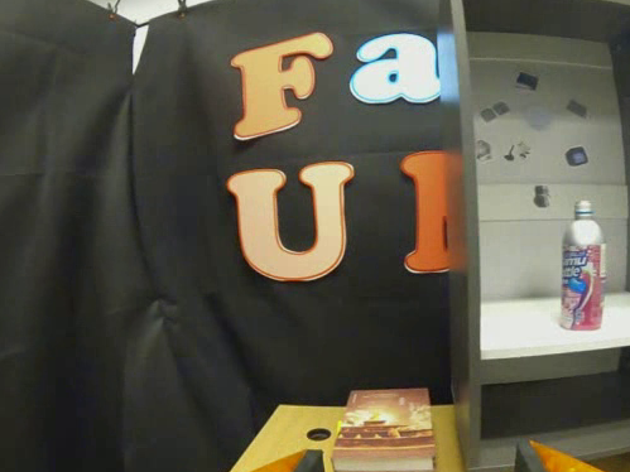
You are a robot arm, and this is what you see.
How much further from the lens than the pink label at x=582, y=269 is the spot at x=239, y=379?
About 0.634 metres
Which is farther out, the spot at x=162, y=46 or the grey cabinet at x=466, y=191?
The spot at x=162, y=46
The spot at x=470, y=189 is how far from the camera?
About 0.423 metres
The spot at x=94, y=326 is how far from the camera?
About 0.853 metres
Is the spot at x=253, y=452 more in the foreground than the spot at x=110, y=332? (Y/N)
Y
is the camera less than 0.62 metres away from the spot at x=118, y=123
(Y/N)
N
